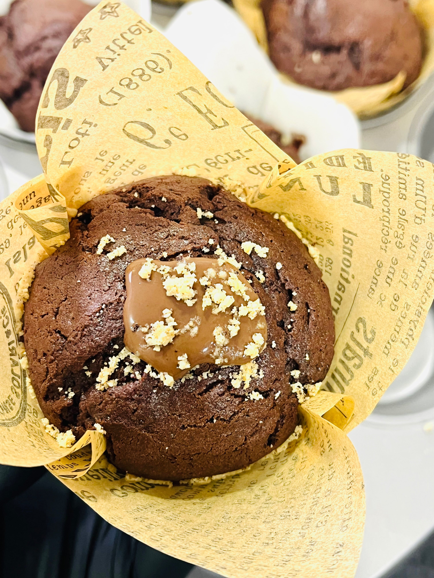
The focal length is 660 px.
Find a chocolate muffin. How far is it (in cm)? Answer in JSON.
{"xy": [206, 390], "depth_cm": 16.1}
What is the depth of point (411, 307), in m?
0.166
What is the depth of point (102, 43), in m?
0.156
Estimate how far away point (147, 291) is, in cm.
15.5
